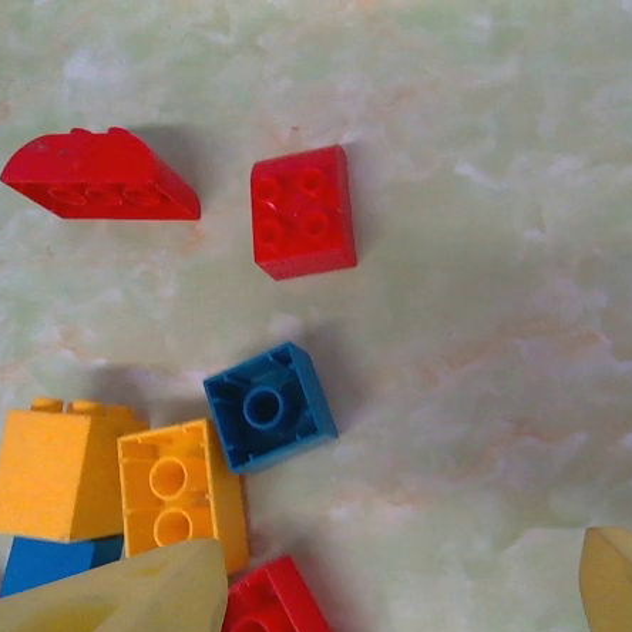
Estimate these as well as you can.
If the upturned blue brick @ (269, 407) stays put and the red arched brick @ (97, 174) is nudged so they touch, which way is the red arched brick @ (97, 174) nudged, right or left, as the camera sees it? right
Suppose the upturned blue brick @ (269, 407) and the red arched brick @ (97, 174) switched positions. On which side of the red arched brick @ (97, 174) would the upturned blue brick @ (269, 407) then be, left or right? left
